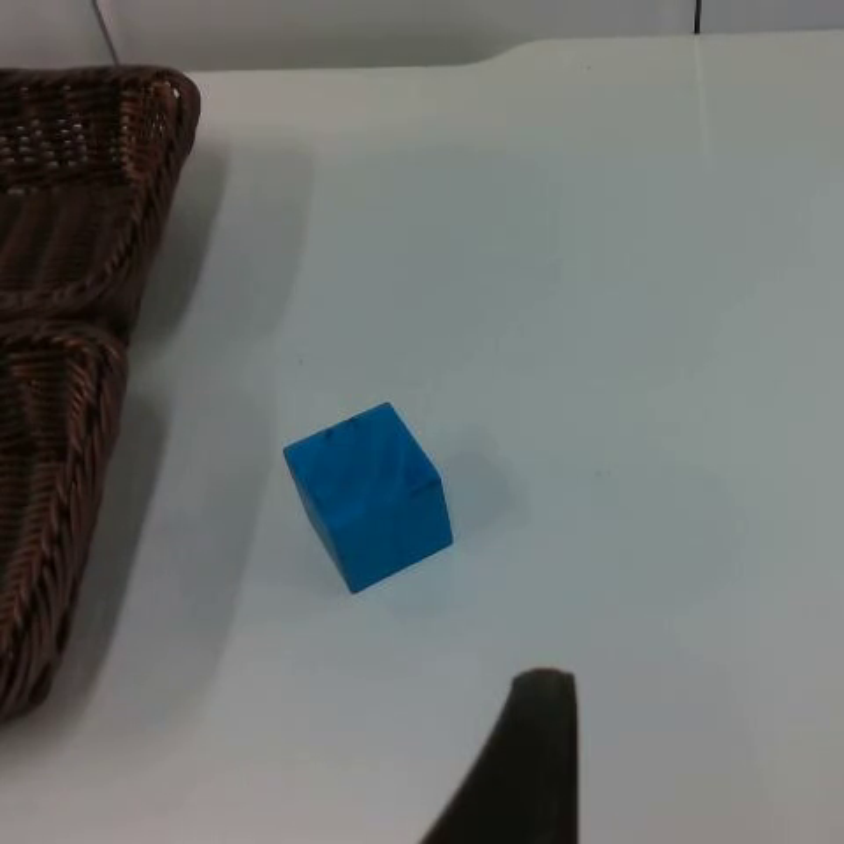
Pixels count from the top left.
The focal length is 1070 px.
(1) To pick up the blue cube at [370, 484], how wide is it across? (Unit: centimetres) Leave out the unit.
Solution: 5.2
(2) Along the viewing direction, how far away is the blue cube at [370, 484]? (Unit: centimetres) Leave out the unit.
Solution: 42.7
